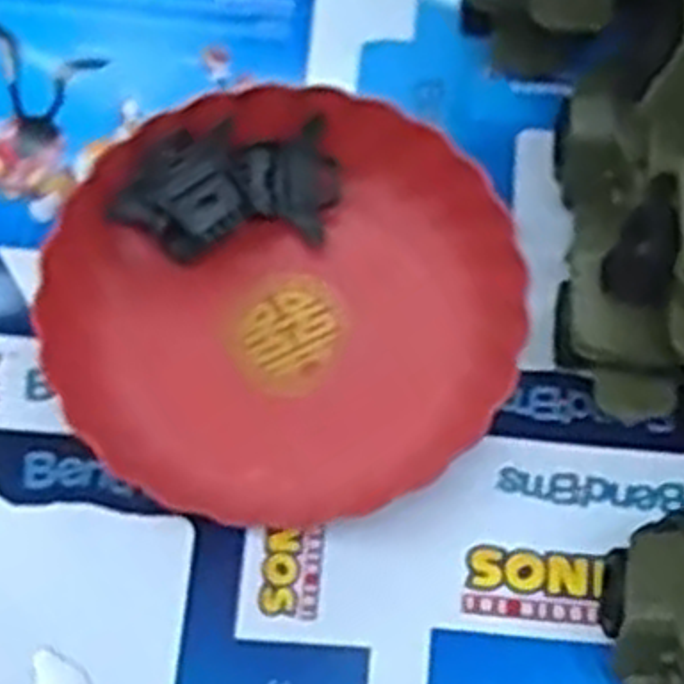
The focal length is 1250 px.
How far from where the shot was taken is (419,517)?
0.643 m

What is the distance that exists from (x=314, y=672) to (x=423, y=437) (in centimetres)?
12.9

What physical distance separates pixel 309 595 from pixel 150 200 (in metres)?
0.225

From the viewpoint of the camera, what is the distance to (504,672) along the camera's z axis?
0.602 m

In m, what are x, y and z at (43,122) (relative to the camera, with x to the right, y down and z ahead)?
(-0.169, -0.122, 0.741)

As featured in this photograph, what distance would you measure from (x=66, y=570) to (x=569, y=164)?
0.341 meters

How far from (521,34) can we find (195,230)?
0.218 meters

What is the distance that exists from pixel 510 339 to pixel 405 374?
0.059 m

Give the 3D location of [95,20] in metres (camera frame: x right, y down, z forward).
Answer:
(-0.143, -0.185, 0.771)

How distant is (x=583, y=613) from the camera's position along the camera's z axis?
616 mm

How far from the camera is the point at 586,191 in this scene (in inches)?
26.67

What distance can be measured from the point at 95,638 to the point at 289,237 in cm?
24.7

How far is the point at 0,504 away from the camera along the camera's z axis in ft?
2.111

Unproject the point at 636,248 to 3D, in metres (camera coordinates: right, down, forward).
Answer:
(0.139, -0.043, 0.596)

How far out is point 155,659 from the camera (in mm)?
607

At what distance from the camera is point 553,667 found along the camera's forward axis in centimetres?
60.4

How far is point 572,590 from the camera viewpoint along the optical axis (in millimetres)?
623

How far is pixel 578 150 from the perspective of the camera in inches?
26.62
